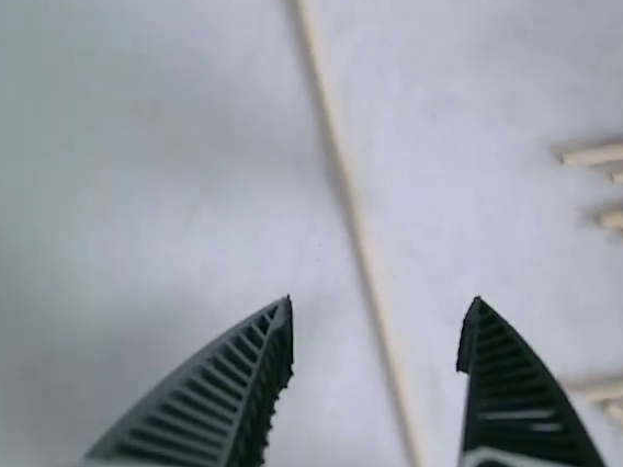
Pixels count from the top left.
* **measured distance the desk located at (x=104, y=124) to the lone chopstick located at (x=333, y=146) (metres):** 0.078
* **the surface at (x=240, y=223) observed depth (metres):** 0.172
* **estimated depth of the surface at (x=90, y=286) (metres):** 0.183
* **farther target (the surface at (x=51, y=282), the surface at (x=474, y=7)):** surface at (x=51, y=282)
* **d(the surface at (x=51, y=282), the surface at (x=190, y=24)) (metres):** 0.105
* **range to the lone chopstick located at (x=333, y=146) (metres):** 0.162
